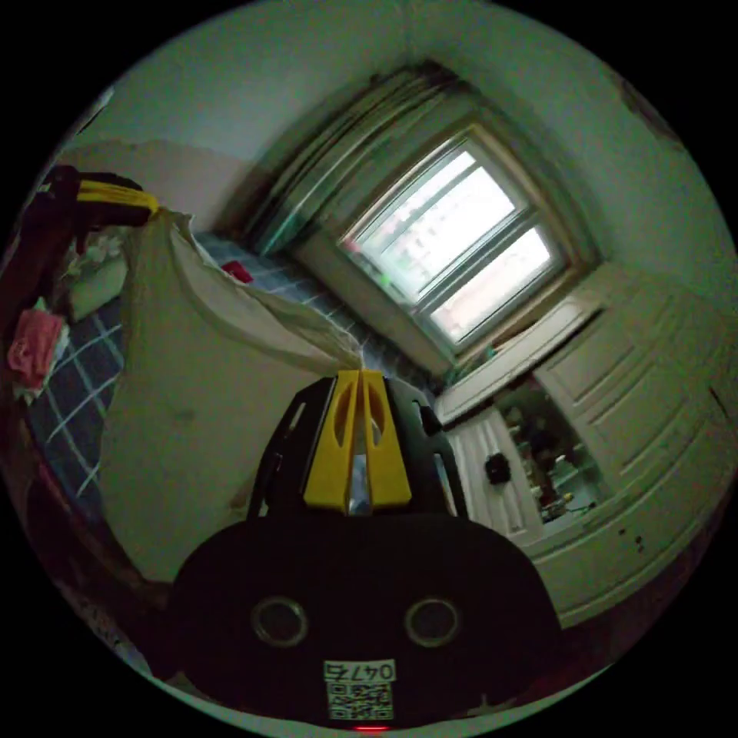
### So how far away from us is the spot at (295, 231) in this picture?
1.44 m

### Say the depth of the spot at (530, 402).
1.14 m

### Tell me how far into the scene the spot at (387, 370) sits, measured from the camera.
1.73 m

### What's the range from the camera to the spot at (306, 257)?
1.65 m

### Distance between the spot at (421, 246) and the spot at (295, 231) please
1.08 m

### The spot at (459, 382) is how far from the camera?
1.77 m

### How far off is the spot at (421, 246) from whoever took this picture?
1.69 m

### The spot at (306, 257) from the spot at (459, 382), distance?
1.69 m

